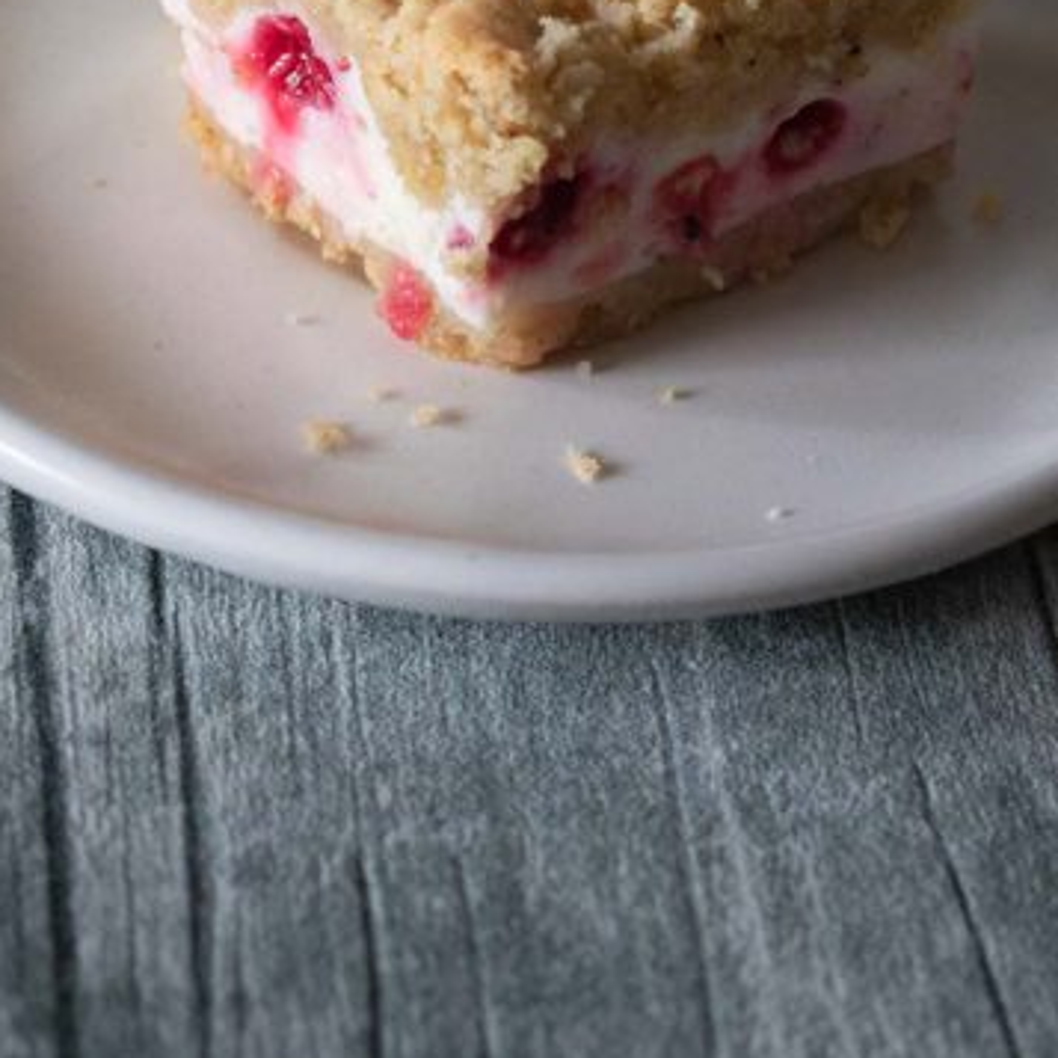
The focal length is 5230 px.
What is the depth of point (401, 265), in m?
0.495
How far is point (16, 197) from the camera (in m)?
0.513
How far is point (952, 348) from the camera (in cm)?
49.2
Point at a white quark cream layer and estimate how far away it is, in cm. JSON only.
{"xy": [576, 205], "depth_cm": 48.4}
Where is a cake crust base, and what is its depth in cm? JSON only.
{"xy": [620, 294], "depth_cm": 49.4}
